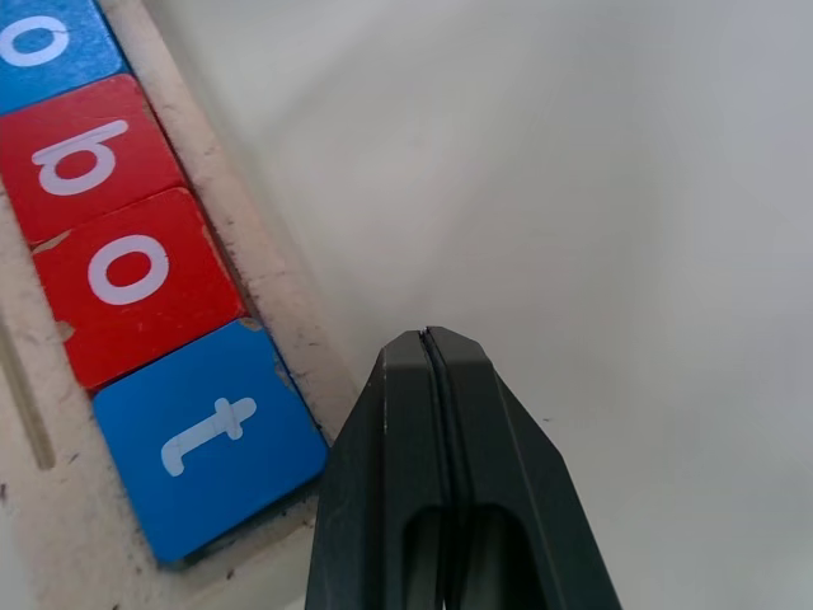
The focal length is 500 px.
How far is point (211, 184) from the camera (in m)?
0.11
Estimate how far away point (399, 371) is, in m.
0.07
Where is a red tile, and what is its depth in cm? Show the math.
Pixel: (136, 282)
Endpoints: (57, 321), (215, 247)
Apparent span = sqrt((215 - 57)^2 + (321 - 247)^2) = 174 px
Physical span: about 3.1 cm
Depth = focal length * physical span / apparent span = 500 * 3.1 / 174 = 8.9 cm
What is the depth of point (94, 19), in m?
0.11
